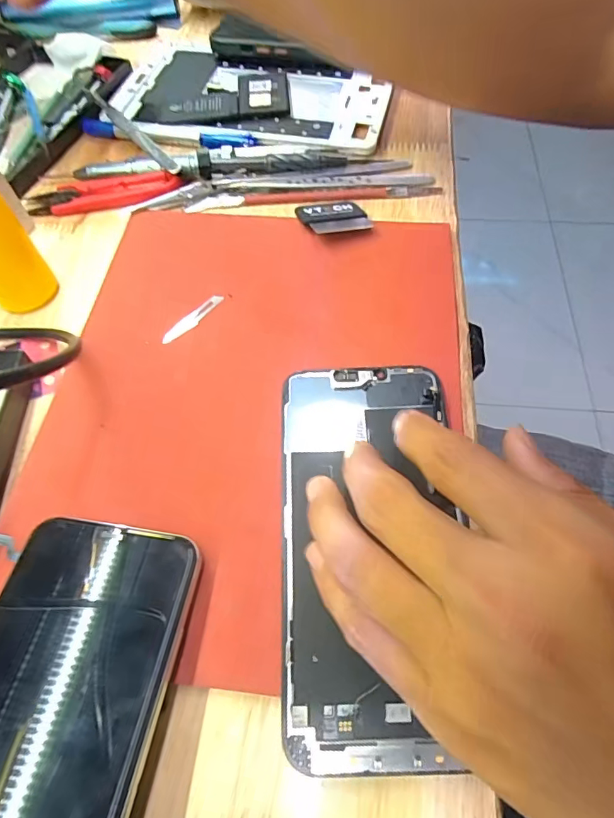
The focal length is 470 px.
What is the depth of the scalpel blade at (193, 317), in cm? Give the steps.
Edges: (161, 342), (224, 297)
Physical size across the view ≈ 4.0 cm
Apparent size = √((224 − 161)² + (342 − 297)²) = 77 px
Distance from the camera = focal length × physical size ÷ apparent size = 470 × 4.0 ÷ 77 = 24.4 cm
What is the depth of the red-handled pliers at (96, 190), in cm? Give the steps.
Edges: (27, 202), (185, 183)
Physical size across the view ≈ 10.1 cm
Apparent size = √((185 − 27)² + (202 − 183)²) = 159 px
Distance from the camera = focal length × physical size ÷ apparent size = 470 × 10.1 ÷ 159 = 29.9 cm
